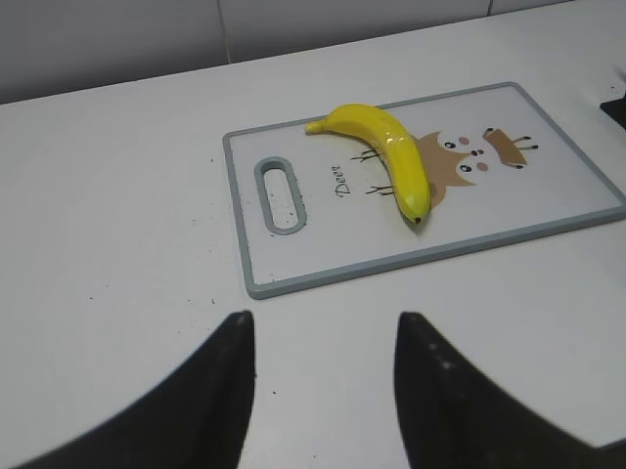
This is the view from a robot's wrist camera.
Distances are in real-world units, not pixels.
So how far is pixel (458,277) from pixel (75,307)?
12.6 in
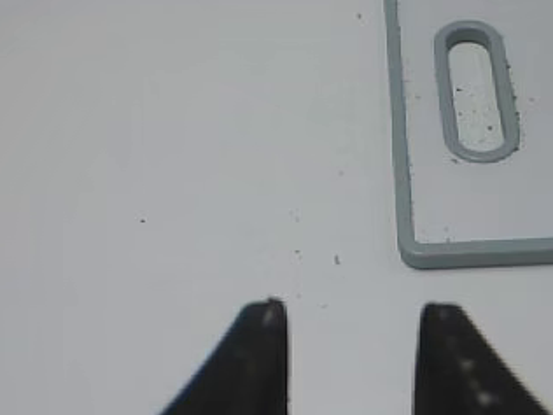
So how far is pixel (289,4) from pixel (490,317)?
9.8 in
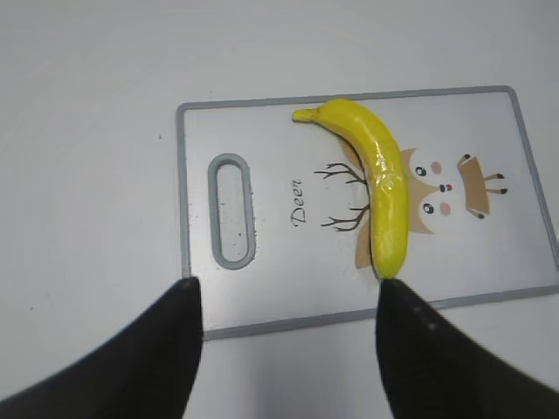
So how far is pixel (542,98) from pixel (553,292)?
8.2 in
